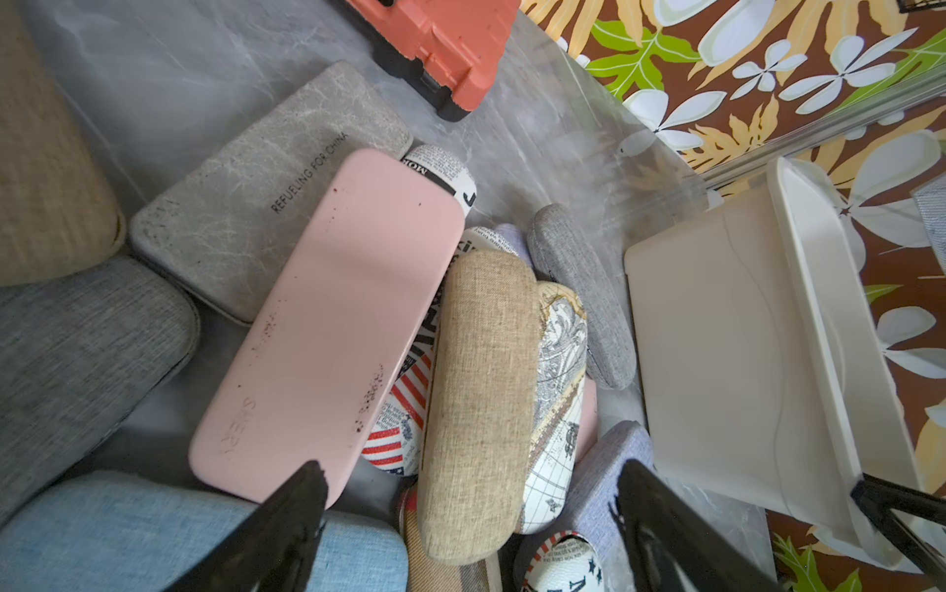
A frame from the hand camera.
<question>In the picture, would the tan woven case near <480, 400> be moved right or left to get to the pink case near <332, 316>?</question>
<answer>Left.</answer>
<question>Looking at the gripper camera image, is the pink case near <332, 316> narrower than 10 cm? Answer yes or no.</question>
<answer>Yes.</answer>
